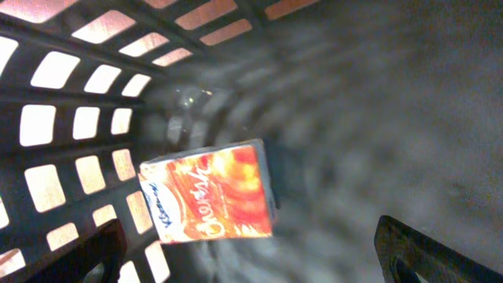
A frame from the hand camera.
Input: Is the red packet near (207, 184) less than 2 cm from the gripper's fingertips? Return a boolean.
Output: false
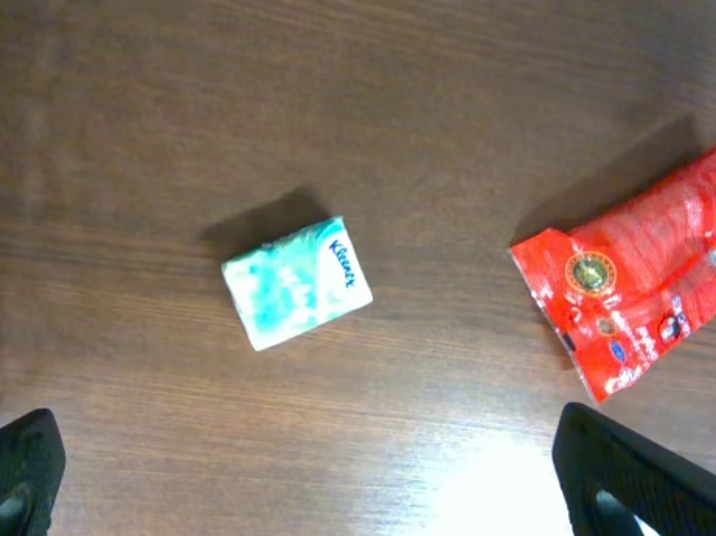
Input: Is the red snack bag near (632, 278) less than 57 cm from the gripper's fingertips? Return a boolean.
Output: true
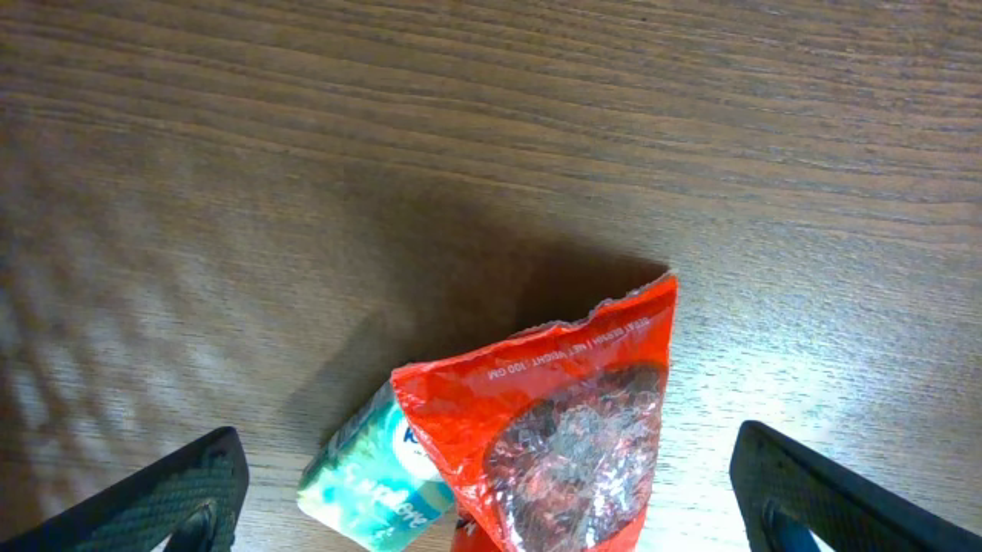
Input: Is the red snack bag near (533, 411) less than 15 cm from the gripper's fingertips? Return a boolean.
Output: true
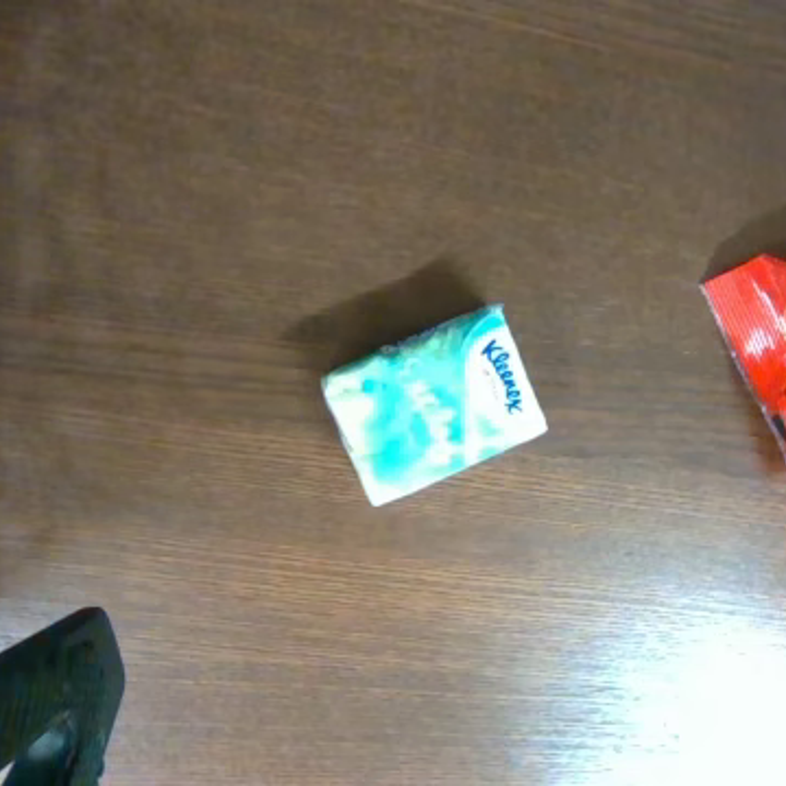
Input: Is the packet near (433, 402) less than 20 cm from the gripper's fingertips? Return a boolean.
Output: true
